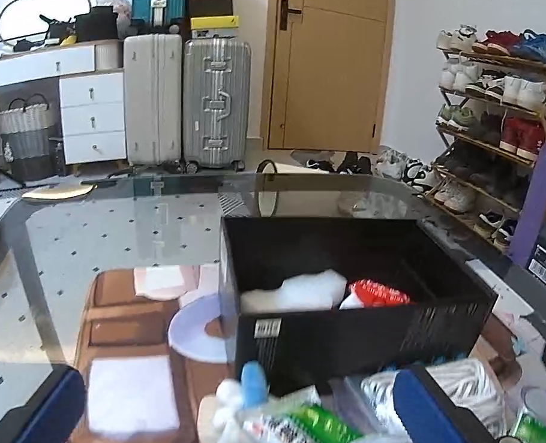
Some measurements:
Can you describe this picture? A robot gripper is over a cluttered table with an open container on it, in a room with luggage, a closed door and racks of footwear.
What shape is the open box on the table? It is rectangular.
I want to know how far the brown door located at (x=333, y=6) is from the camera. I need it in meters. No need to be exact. The camera is 2.2 m from the brown door located at (x=333, y=6).
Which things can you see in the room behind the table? Suitcases, white drawers, a basket, a door, shoes and a shoe rack.
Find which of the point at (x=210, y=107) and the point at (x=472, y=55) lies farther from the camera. The more distant is the point at (x=210, y=107).
